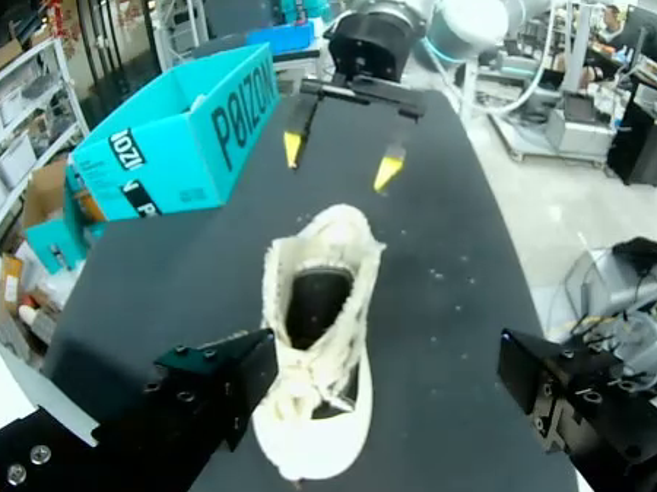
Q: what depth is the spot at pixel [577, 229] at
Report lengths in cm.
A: 117.2
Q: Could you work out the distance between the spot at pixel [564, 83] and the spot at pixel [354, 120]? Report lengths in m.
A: 1.947
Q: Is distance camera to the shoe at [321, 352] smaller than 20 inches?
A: yes
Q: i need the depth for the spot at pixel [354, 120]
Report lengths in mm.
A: 577
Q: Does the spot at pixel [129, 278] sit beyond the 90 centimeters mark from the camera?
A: no
